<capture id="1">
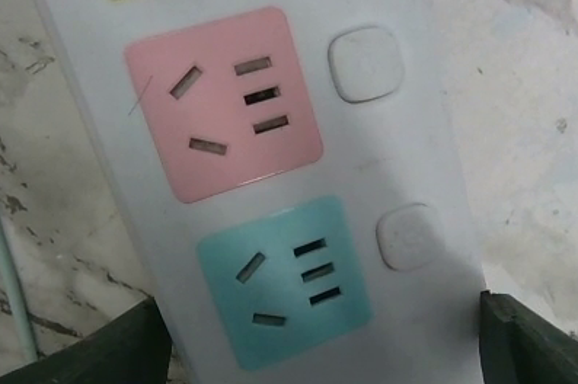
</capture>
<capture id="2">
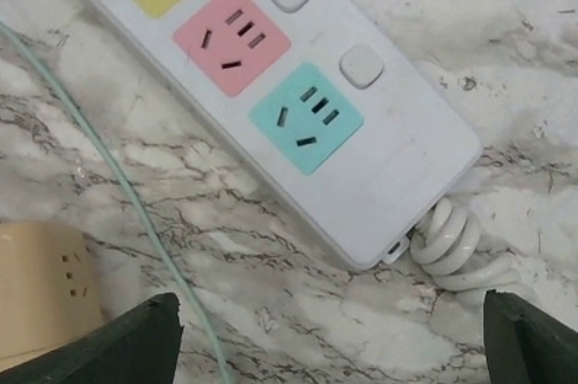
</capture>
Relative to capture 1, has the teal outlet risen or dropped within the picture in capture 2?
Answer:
risen
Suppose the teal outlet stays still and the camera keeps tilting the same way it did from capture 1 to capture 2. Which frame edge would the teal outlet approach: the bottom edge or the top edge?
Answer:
the top edge
